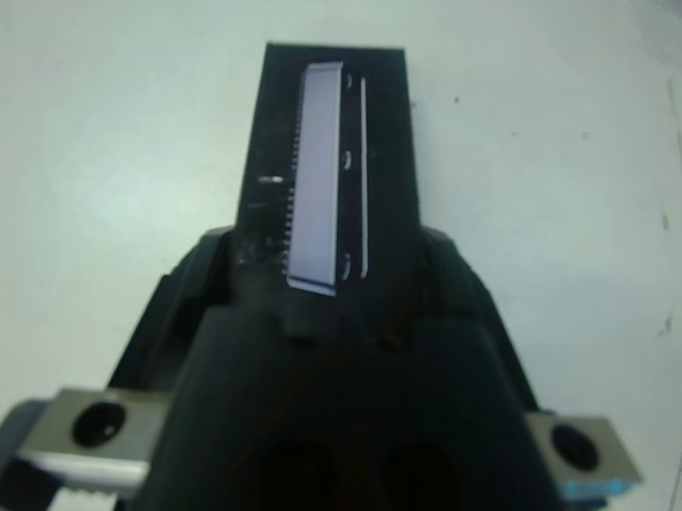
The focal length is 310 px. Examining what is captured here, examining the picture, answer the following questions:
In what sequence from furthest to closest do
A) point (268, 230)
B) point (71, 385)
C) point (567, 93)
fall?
1. point (567, 93)
2. point (71, 385)
3. point (268, 230)

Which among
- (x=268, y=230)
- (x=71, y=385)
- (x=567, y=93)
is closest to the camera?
(x=268, y=230)

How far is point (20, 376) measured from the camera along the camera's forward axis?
12.8 centimetres

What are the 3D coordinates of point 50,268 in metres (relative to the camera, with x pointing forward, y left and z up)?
(0.134, 0.117, -0.005)

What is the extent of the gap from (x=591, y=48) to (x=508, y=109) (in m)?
0.063

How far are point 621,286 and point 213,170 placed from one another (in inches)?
7.90

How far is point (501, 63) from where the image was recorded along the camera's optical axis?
158 millimetres

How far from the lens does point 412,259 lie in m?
0.091

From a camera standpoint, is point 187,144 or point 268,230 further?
point 187,144

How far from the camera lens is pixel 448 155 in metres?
0.151

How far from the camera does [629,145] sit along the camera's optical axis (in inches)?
6.16

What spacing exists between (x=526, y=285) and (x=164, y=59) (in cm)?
20.0

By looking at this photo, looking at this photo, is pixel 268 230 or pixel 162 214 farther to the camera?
pixel 162 214

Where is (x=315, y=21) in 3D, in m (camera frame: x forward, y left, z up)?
(0.155, 0.003, 0.116)

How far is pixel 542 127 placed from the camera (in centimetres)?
15.5

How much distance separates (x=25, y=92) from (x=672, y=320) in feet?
1.066

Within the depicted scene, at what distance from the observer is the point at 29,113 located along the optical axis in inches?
5.54

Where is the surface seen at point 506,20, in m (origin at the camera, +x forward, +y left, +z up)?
(0.161, -0.096, 0.123)

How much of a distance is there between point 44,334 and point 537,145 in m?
0.240

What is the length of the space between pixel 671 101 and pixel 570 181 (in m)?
0.081

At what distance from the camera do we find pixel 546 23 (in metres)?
0.162

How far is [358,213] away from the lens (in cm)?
9.7

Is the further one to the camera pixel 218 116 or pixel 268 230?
pixel 218 116
